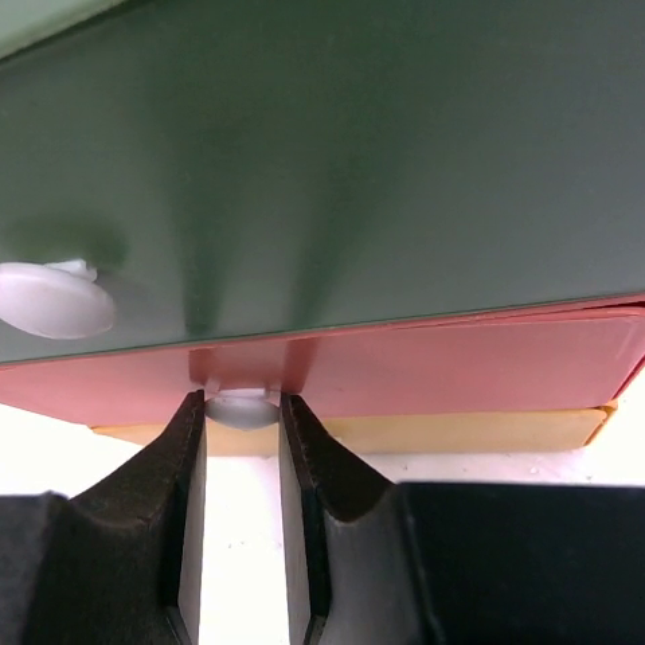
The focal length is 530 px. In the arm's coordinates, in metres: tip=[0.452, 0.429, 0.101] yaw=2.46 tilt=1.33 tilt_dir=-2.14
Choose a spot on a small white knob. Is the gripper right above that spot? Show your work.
Small white knob: pixel (49, 301)
Going straight down, the gripper lands at: (241, 409)
Gap right in the picture ≈ 0.001 m
Gap up in the picture ≈ -0.003 m
Picture right, in the arm's axes = (cos(yaw), sin(yaw)) = (cos(2.46), sin(2.46)) = (-0.777, 0.630)
Picture up, in the arm's axes = (-sin(yaw), cos(yaw)) = (-0.630, -0.777)
Move = gap right × picture right + gap up × picture up = 0.001 × (-0.777, 0.630) + (-0.003) × (-0.630, -0.777) = (0.001, 0.003) m
New position = tip + move = (0.452, 0.429) + (0.001, 0.003) = (0.453, 0.432) m
Distance to move = √(0.001² + 0.003²) = 0.003 m
Lined up (within 0.02 m)? 0.003 < 0.02, so yes
